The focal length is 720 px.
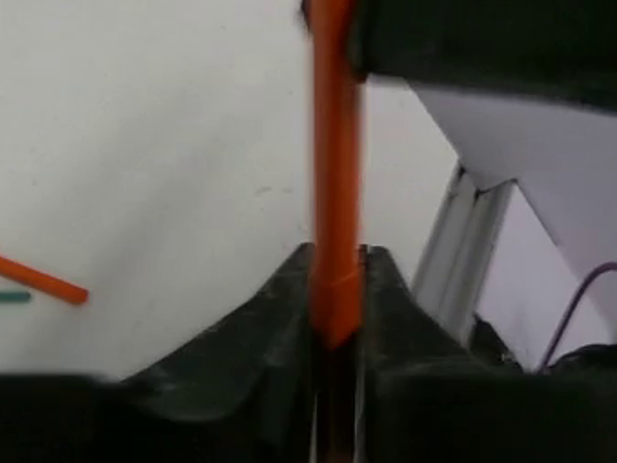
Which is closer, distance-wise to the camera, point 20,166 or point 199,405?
point 199,405

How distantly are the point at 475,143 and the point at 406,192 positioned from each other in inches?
6.41

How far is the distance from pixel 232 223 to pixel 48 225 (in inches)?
4.45

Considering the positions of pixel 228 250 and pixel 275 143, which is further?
pixel 275 143

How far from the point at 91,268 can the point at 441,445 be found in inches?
13.13

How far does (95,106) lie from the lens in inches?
14.89

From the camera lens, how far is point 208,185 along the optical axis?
0.419 metres

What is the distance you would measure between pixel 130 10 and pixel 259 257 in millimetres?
163

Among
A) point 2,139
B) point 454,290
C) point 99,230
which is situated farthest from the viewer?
point 454,290

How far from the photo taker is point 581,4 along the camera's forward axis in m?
0.080

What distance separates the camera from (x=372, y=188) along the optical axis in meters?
0.538

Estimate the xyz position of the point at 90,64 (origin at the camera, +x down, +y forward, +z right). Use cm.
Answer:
(-8.9, 38.3, -11.5)

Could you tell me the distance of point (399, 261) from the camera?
0.537m

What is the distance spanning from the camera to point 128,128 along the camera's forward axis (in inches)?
15.36

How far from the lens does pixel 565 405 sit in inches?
1.30

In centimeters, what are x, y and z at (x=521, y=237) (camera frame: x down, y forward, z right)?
(0.6, 69.8, 21.2)

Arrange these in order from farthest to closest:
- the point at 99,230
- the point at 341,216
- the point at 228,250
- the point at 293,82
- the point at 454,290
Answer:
the point at 454,290, the point at 293,82, the point at 228,250, the point at 99,230, the point at 341,216

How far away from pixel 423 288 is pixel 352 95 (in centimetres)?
48.7

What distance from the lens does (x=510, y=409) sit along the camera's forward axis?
33mm

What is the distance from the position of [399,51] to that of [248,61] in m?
0.422

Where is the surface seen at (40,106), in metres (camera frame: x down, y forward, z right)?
(-0.061, 0.355, -0.130)

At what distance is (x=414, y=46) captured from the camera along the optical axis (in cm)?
7.1

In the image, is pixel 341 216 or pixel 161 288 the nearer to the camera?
pixel 341 216
